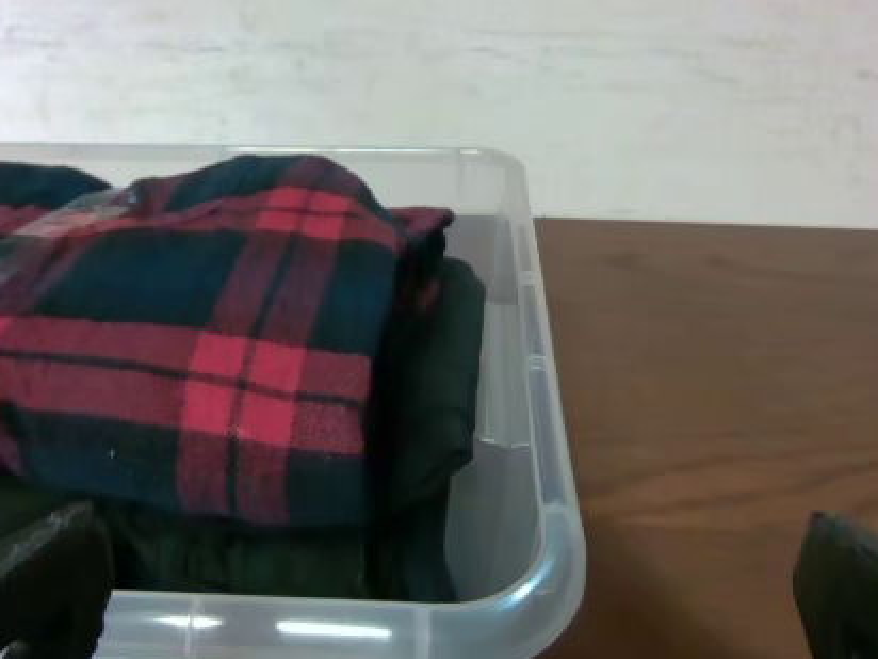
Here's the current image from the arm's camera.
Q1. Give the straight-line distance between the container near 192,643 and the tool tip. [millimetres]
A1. 65 millimetres.

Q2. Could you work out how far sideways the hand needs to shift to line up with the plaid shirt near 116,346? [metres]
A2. Left 0.090 metres.

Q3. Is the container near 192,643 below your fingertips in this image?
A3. Yes.

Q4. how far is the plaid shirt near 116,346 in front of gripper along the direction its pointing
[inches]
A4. 3.5 inches.

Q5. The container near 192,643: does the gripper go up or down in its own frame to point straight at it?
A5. Down.

